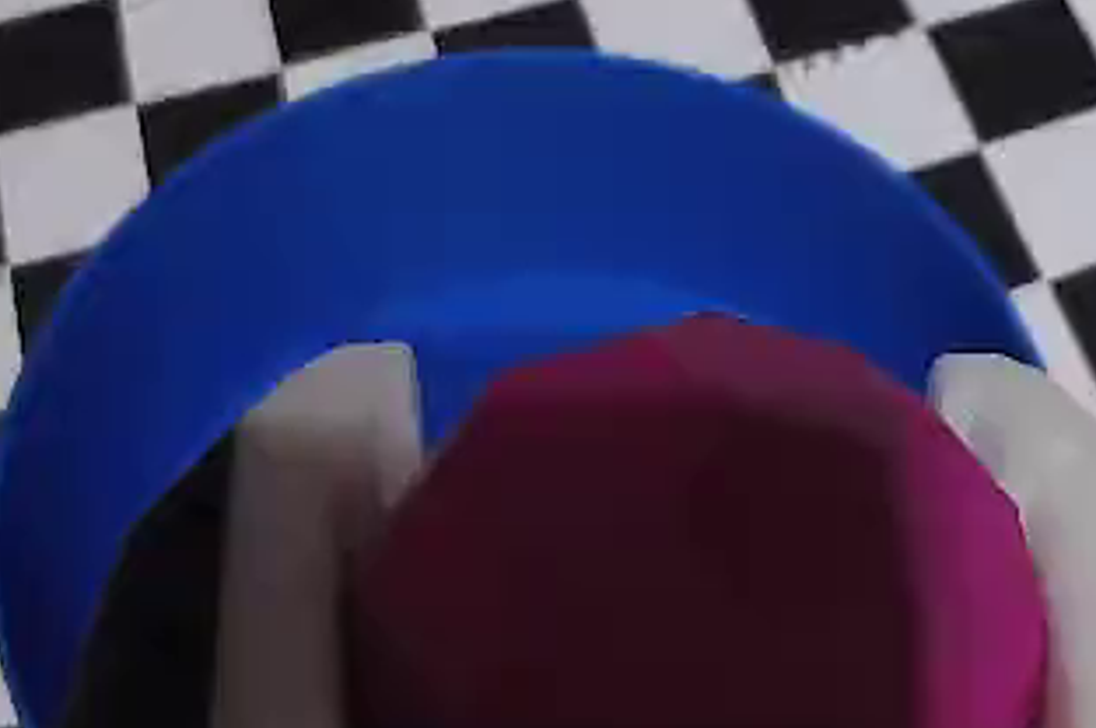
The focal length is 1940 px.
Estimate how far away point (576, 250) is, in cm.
22.6
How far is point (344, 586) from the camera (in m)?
0.09
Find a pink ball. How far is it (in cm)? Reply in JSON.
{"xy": [702, 624], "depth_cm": 8.3}
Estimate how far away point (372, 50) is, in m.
0.25
